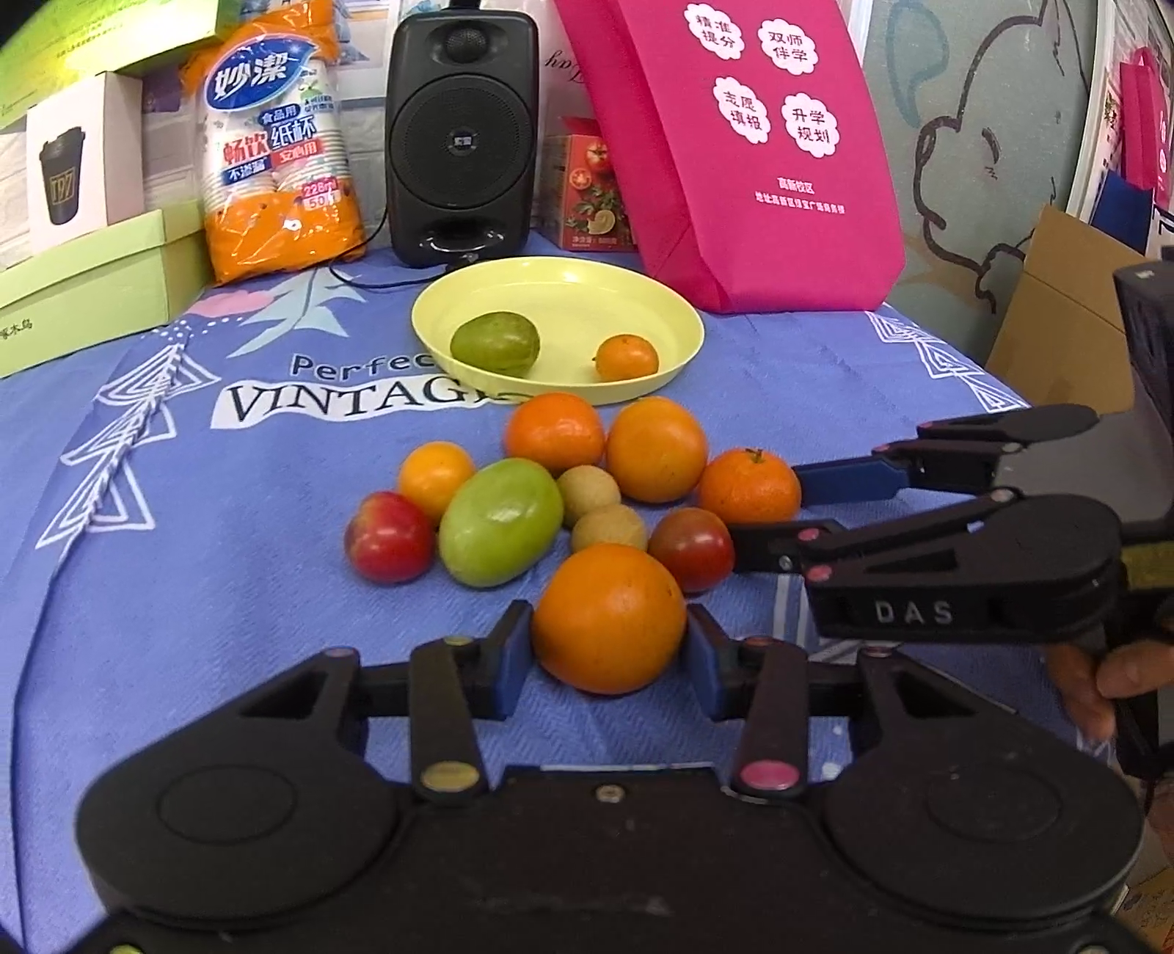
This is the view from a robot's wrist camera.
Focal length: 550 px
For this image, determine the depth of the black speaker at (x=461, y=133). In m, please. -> 0.360 metres
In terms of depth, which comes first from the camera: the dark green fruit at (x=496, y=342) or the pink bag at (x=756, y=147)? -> the dark green fruit
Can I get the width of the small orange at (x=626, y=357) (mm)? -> 34 millimetres
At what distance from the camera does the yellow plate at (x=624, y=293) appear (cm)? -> 39.0 centimetres
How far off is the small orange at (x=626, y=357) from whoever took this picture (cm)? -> 28.2 centimetres
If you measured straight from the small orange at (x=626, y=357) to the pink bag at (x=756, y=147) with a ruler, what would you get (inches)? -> 11.1 inches
